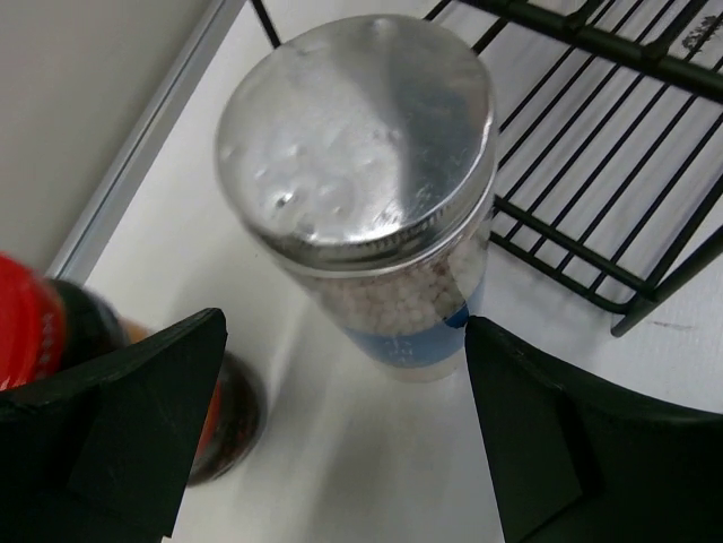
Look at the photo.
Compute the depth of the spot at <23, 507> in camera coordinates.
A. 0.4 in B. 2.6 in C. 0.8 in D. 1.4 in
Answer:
B
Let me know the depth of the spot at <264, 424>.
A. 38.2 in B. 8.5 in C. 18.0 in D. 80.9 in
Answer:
B
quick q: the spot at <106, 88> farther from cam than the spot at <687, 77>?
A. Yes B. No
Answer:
A
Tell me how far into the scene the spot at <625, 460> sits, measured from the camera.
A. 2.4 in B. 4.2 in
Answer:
A
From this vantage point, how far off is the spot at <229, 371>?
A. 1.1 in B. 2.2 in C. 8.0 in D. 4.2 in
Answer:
C
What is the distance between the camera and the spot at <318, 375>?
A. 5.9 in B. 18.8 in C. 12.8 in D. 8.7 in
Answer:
D
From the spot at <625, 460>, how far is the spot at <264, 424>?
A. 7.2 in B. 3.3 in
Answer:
A
